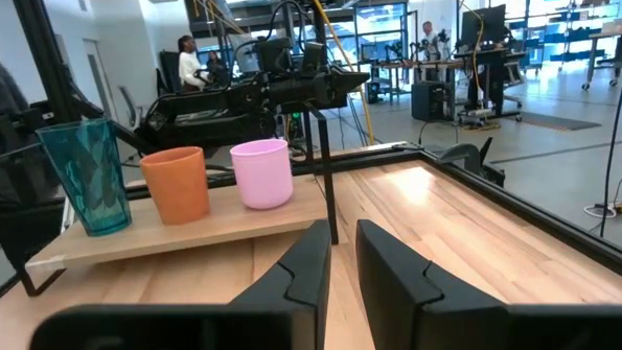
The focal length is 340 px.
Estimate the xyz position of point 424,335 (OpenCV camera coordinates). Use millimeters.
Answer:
(20, 29, 60)

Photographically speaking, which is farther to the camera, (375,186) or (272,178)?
(375,186)

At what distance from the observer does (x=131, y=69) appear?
5071mm

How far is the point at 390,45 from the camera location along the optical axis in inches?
194.87

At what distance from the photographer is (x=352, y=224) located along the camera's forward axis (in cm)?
53.5

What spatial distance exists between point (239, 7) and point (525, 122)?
415.8 centimetres

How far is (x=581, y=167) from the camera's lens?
2.50 m

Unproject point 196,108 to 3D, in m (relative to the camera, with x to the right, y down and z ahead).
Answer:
(-0.246, -0.143, 0.726)

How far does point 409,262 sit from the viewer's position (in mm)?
75

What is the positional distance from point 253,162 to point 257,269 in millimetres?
144

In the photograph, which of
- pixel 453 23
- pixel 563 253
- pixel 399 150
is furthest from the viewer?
pixel 453 23

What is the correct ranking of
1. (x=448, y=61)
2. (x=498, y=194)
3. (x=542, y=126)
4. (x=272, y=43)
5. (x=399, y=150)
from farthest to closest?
1. (x=448, y=61)
2. (x=542, y=126)
3. (x=399, y=150)
4. (x=272, y=43)
5. (x=498, y=194)

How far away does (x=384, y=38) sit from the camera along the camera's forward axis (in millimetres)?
4943

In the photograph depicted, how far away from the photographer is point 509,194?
0.54 m

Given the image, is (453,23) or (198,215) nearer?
(198,215)

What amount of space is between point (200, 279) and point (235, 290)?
6.1cm

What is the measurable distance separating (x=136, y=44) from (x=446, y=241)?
569.3 cm

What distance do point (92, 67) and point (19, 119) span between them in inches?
208.82

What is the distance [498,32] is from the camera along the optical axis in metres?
3.67

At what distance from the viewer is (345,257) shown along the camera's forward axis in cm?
44.7

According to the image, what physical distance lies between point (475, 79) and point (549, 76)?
2065 mm

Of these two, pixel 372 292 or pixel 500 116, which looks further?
pixel 500 116

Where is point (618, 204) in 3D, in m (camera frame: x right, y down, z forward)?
(1.804, 0.172, 1.943)
